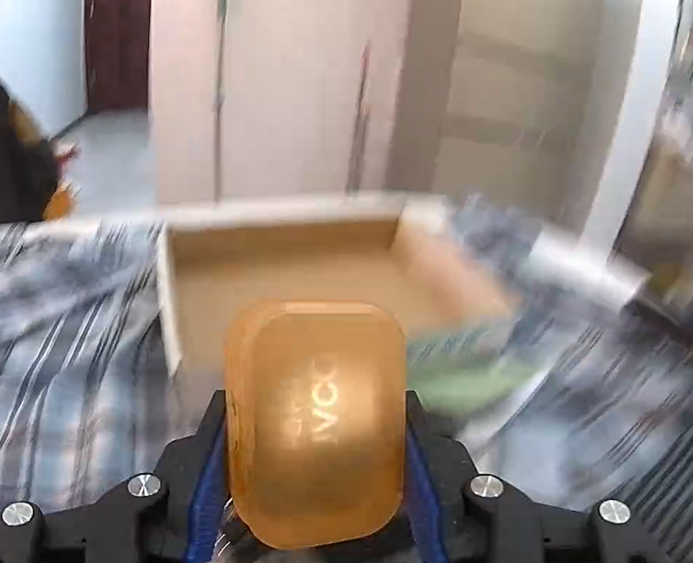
Depth to pixel (620, 382), please. Tell me briefly.
Answer: Around 31 centimetres.
Depth to pixel (77, 23), please. Tell me briefly.
Answer: Around 296 centimetres.
Depth to pixel (115, 177), please. Tell me briefly.
Answer: Around 243 centimetres.
